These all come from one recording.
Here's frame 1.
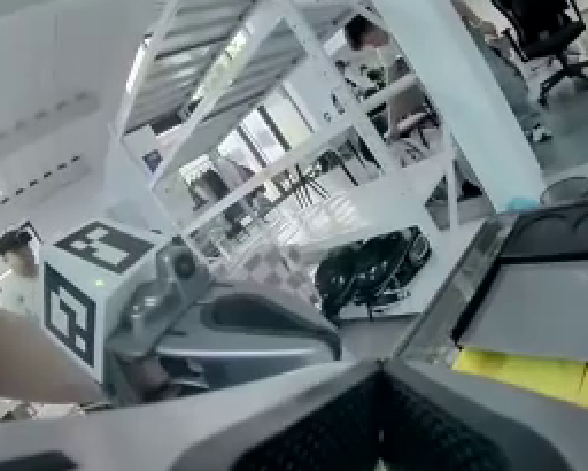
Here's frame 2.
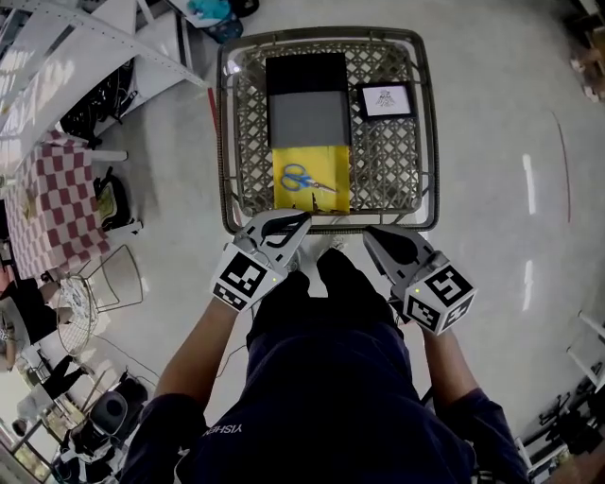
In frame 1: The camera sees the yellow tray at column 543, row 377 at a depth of 32 centimeters.
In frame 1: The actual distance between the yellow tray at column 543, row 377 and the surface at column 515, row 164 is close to 123 centimeters.
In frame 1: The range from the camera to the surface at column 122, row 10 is 251 centimeters.
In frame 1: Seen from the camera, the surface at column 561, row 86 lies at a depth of 211 centimeters.
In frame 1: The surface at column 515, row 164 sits 125 centimeters from the camera.
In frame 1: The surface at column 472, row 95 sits 120 centimeters from the camera.
